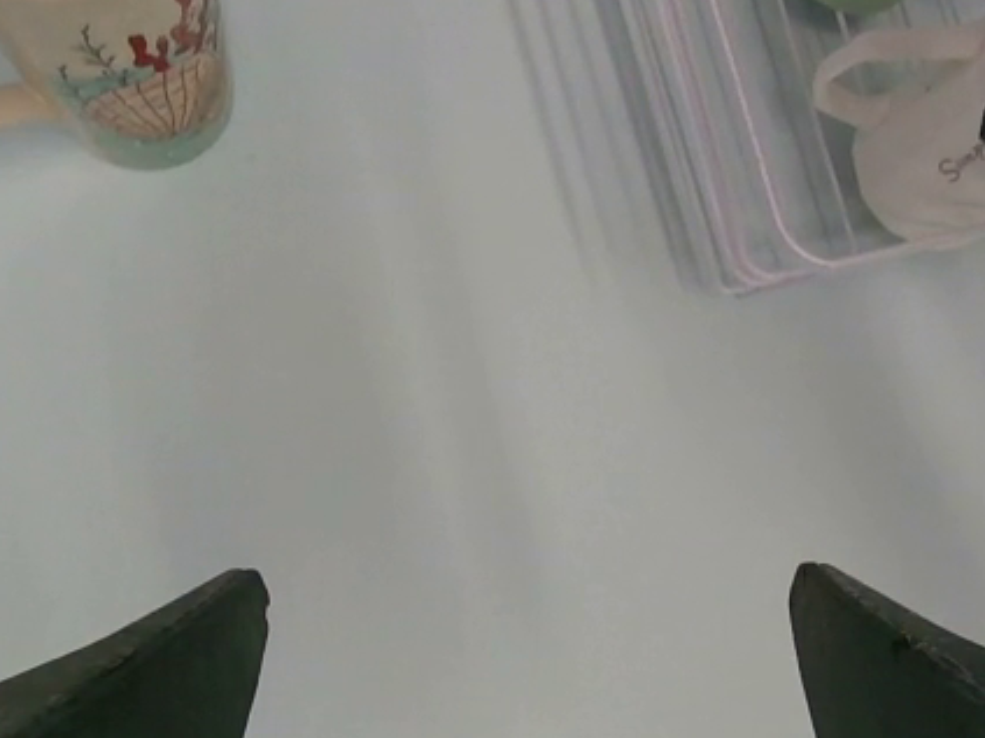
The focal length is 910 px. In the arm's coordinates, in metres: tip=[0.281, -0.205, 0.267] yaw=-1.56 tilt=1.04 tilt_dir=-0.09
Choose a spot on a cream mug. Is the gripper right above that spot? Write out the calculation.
Cream mug: pixel (101, 8)
Spot straight below the gripper: (433, 604)
Offset right in the image ≈ -0.110 m
Offset up in the image ≈ 0.178 m
Image right, in the arm's axes = (cos(yaw), sin(yaw)) = (cos(-1.56), sin(-1.56)) = (0.011, -1.000)
Image up, in the arm's axes = (-sin(yaw), cos(yaw)) = (1.000, 0.011)
Move = offset right × image right + offset up × image up = -0.110 × (0.011, -1.000) + 0.178 × (1.000, 0.011) = (0.177, 0.112) m
New position = tip + move = (0.281, -0.205) + (0.177, 0.112) = (0.458, -0.093) m
Distance to move = √(0.177² + 0.112²) = 0.209 m
Lined up (within 0.02 m)? 0.209 ≥ 0.02, so no
